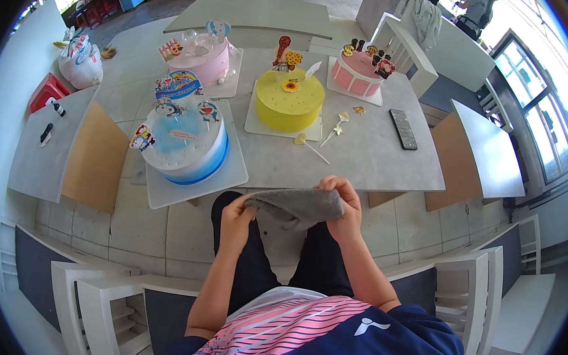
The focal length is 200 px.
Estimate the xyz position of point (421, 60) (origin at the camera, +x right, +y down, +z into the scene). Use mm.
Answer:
(717, -620, 747)

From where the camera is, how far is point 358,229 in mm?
296

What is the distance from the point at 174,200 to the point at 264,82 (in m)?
0.373

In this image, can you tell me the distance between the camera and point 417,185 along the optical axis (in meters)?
0.536

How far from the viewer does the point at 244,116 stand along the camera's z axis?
54.2cm

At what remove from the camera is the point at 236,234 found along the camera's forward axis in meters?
0.310

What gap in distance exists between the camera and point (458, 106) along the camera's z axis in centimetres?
74.6

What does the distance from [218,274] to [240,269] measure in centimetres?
15.6

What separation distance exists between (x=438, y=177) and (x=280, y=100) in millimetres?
586

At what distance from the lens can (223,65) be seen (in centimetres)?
53.5

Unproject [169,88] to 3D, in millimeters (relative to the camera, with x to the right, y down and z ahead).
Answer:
(-261, -205, 380)

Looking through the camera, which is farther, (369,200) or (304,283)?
(369,200)

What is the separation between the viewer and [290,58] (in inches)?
18.35

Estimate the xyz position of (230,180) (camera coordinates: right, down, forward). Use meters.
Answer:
(-0.127, 0.007, 0.474)

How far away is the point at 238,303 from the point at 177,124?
43.4 cm

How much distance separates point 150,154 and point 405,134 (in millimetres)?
731

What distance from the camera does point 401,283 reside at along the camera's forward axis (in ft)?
2.085

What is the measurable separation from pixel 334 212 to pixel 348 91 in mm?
500

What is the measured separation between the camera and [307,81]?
1.648ft
